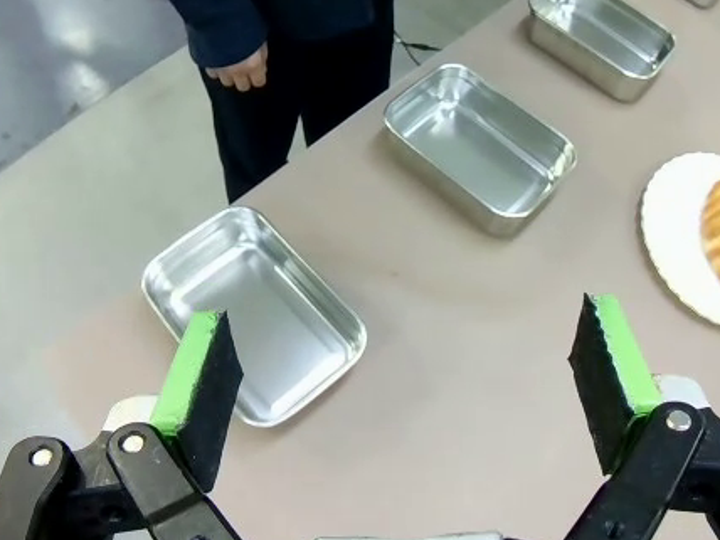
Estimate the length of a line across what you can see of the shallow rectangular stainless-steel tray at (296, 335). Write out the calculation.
Physical span ≈ 19.2 cm
Edge pixels: (189, 232), (320, 393)
Span in pixels = √((320 - 189)² + (393 - 232)²) = 208 px
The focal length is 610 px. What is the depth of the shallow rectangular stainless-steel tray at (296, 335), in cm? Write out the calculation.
Distance = focal length × physical span / span in pixels = 610 × 19.2 / 208 = 56.3 cm
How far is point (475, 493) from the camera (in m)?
0.47
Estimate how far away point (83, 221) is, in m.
1.63
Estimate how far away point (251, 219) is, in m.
0.57
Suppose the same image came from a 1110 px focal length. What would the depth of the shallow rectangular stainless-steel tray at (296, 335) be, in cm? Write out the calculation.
Distance = focal length × physical span / span in pixels = 1110 × 19.2 / 208 = 102.5 cm
